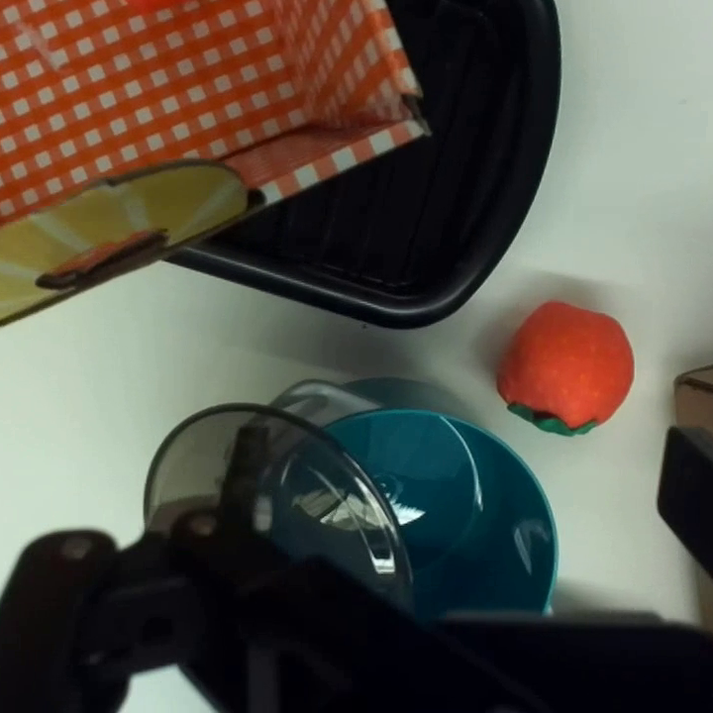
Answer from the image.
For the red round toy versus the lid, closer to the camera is the lid.
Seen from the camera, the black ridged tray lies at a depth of 320 mm.
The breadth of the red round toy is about 51 mm.
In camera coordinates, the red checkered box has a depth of 273 mm.
